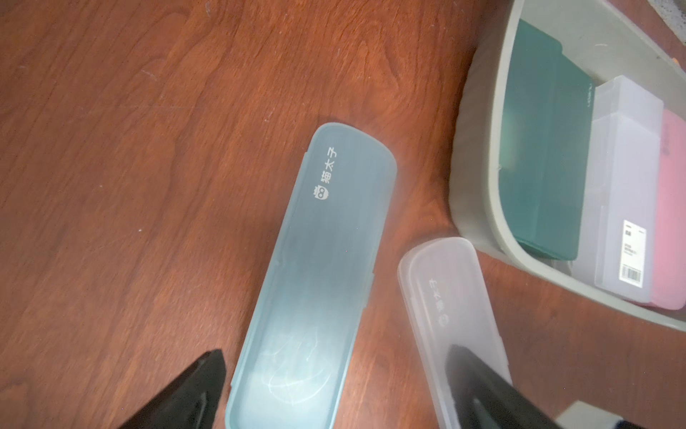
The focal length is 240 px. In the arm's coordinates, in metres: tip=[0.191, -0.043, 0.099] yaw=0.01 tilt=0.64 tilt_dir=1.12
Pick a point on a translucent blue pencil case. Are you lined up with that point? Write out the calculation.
Translucent blue pencil case: at (291, 368)
Where the gripper would land if lowered straight down: (303, 307)
Error right in the image ≈ -0.007 m
Error up in the image ≈ -0.039 m
Image right, in the arm's axes = (cos(yaw), sin(yaw)) = (cos(0.01), sin(0.01)) = (1.000, 0.010)
Image up, in the arm's axes = (-sin(yaw), cos(yaw)) = (-0.010, 1.000)
Move = error right * image right + error up * image up = -0.007 * (1.000, 0.010) + (-0.039) * (-0.010, 1.000) = (-0.007, -0.039) m
Goal = tip + move = (0.191, -0.043) + (-0.007, -0.039) = (0.184, -0.082) m
Distance to move = sqrt((-0.007)^2 + (-0.039)^2) = 0.040 m
Lined up (within 0.02 m)? 0.040 >= 0.02, so no
